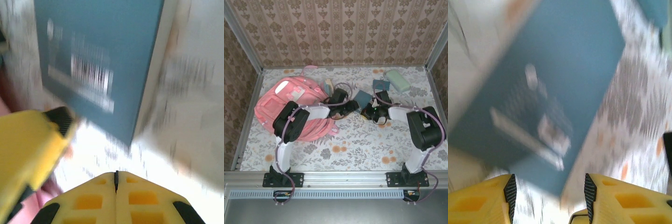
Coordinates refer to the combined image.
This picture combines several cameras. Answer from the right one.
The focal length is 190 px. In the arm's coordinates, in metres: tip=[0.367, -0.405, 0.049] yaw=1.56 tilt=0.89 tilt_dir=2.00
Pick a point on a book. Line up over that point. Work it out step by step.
Book: pixel (546, 86)
Going straight down, the gripper lands at: (516, 168)
Offset right in the picture ≈ 0.024 m
Offset up in the picture ≈ 0.049 m
Picture right, in the arm's axes = (cos(yaw), sin(yaw)) = (cos(1.56), sin(1.56)) = (0.011, 1.000)
Picture up, in the arm's axes = (-sin(yaw), cos(yaw)) = (-1.000, 0.011)
Move = offset right * picture right + offset up * picture up = 0.024 * (0.011, 1.000) + 0.049 * (-1.000, 0.011) = (-0.049, 0.025) m
New position = tip + move = (0.367, -0.405) + (-0.049, 0.025) = (0.318, -0.380) m
Distance to move = sqrt((-0.049)^2 + 0.025^2) = 0.055 m
Lined up before moving (within 0.02 m)? 0.055 >= 0.02, so no
